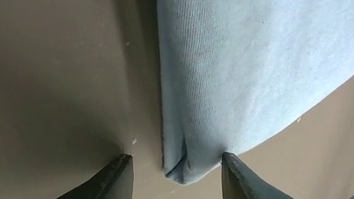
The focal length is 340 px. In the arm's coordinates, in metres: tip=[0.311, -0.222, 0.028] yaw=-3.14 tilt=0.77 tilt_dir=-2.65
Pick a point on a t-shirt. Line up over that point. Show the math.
T-shirt: pixel (282, 22)
Where the gripper would land: (161, 151)
Error right in the image ≈ 0.050 m
Error up in the image ≈ 0.055 m
Image right, in the arm's axes = (cos(yaw), sin(yaw)) = (cos(-3.14), sin(-3.14)) = (-1.000, -0.002)
Image up, in the arm's axes = (-sin(yaw), cos(yaw)) = (0.002, -1.000)
Move = error right · image right + error up · image up = 0.050 · (-1.000, -0.002) + 0.055 · (0.002, -1.000) = (-0.050, -0.055) m
Goal = tip + move = (0.311, -0.222) + (-0.050, -0.055) = (0.261, -0.277) m
Distance to move = √((-0.050)² + (-0.055)²) = 0.074 m
Lined up before the move (within 0.02 m)? 0.074 ≥ 0.02, so no
